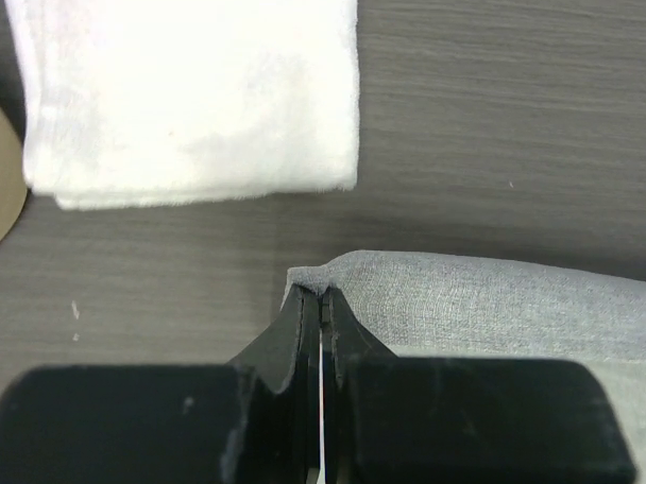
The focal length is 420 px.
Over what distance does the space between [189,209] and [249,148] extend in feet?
0.199

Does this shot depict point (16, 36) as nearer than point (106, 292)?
Yes

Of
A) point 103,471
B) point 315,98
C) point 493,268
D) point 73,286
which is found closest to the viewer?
point 103,471

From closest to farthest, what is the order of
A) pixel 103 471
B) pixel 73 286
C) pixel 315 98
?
pixel 103 471 < pixel 315 98 < pixel 73 286

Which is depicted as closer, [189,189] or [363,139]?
[189,189]

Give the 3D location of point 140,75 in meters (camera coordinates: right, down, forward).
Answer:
(-0.098, -0.090, 0.225)

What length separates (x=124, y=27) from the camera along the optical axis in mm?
222

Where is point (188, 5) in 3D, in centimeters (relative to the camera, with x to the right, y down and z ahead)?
(-7.2, -12.7, 22.4)

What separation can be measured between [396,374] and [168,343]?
0.264m

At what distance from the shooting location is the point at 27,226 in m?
0.256

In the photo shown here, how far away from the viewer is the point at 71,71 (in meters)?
0.222

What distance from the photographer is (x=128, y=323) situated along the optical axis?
266 millimetres

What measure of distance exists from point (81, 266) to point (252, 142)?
13.5 cm

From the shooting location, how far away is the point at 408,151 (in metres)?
0.270

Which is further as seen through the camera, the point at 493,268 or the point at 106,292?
the point at 106,292

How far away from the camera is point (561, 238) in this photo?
0.283 m

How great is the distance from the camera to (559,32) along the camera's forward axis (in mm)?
269

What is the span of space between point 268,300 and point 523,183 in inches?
7.37

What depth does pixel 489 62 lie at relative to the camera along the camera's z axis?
268 millimetres

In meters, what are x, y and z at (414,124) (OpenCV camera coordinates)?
(0.059, -0.076, 0.268)

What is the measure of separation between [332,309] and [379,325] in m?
0.091

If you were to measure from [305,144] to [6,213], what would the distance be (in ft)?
0.595

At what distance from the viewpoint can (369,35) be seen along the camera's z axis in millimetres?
261
